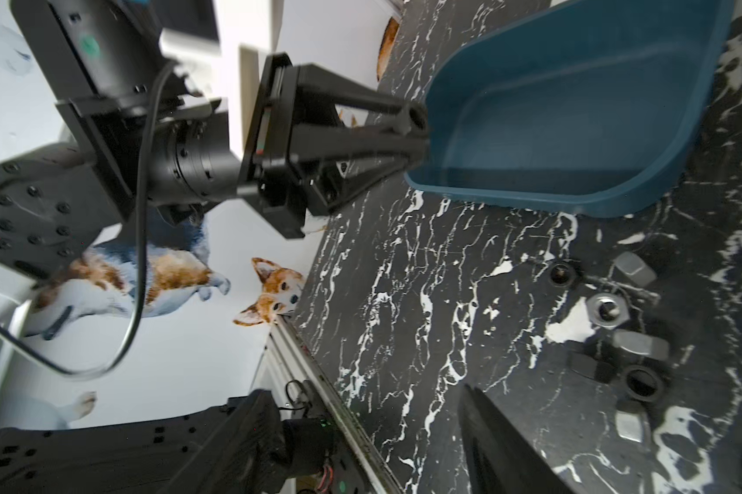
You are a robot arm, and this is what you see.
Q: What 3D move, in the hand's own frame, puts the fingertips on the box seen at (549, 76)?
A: right by 7.5 inches; up by 3.6 inches; forward by 11.4 inches
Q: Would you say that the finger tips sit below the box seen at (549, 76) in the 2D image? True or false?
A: true
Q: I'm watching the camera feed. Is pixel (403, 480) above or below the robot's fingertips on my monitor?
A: below
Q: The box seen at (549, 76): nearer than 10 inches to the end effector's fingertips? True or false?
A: false
